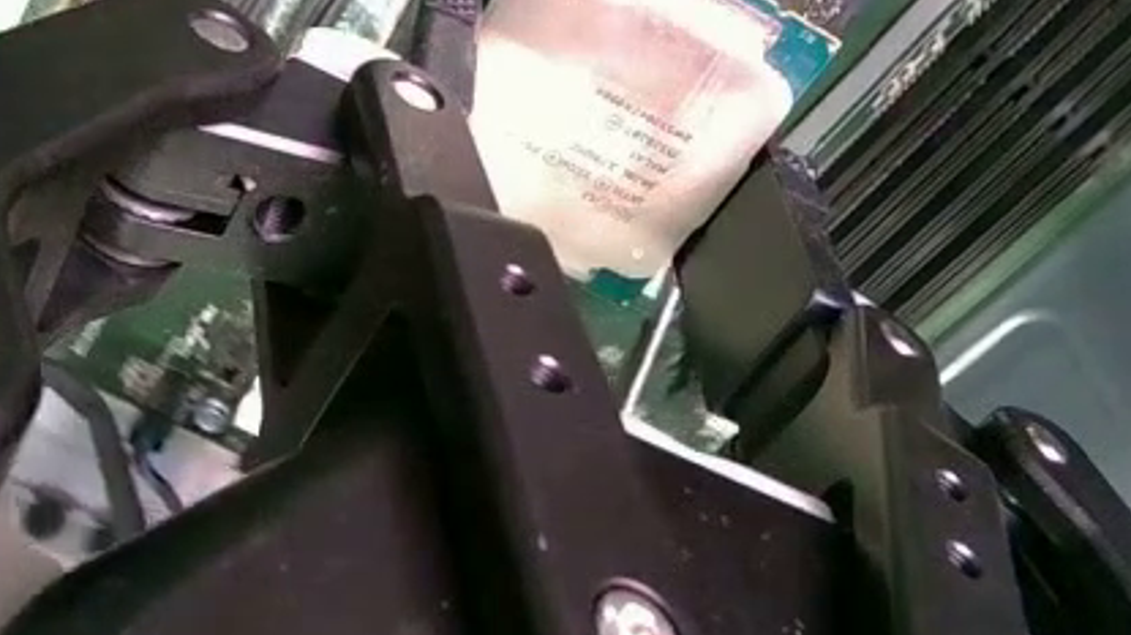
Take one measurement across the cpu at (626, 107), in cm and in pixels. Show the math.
Actual size ≈ 4.2 cm
Endpoints: (481, 18), (737, 175)
Size in the image = √((737 - 481)² + (175 - 18)²) = 300 px
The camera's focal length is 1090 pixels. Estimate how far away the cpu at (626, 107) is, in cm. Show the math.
Distance from the camera = focal length · actual size / size in the image = 1090 · 4.2 / 300 = 15.3 cm
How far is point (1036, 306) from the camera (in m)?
0.20
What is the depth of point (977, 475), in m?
0.10
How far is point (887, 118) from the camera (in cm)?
18.9
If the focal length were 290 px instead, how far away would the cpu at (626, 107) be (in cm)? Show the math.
Distance from the camera = focal length · actual size / size in the image = 290 · 4.2 / 300 = 4.1 cm
